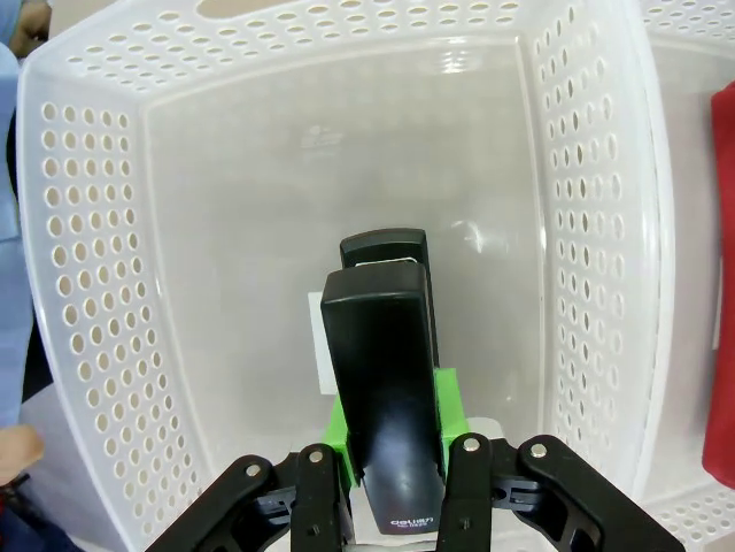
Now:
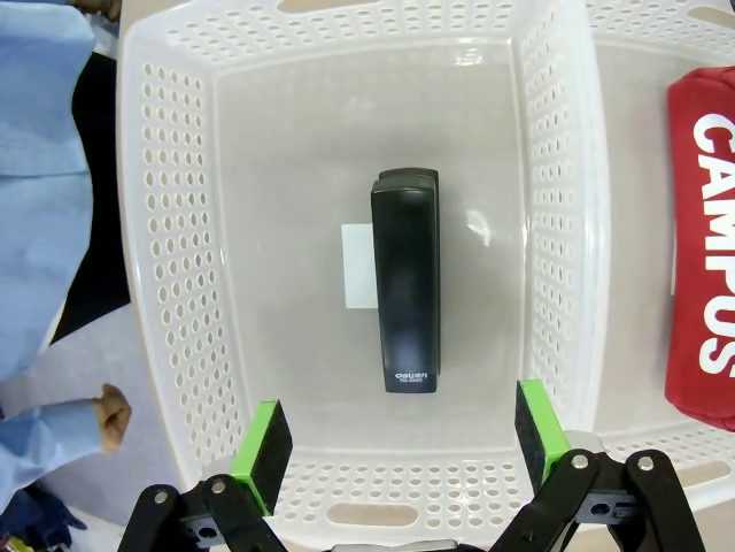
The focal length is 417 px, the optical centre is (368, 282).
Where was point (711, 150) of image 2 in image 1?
out of view
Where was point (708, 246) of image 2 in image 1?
out of view
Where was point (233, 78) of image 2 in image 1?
[166, 108]
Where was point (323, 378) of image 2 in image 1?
hidden
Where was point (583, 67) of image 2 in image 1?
[638, 75]
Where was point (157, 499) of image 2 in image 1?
on the gripper
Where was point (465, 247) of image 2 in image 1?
[469, 314]
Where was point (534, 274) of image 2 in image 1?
[556, 342]
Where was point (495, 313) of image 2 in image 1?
[507, 390]
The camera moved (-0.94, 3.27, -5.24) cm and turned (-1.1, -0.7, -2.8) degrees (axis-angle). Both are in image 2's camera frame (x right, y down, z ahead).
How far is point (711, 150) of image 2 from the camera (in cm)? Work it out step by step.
In image 1: out of view, so can't triangulate
Depth ≈ 16.7 cm
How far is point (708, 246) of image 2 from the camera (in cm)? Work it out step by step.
In image 1: out of view, so can't triangulate
Depth ≈ 18.2 cm
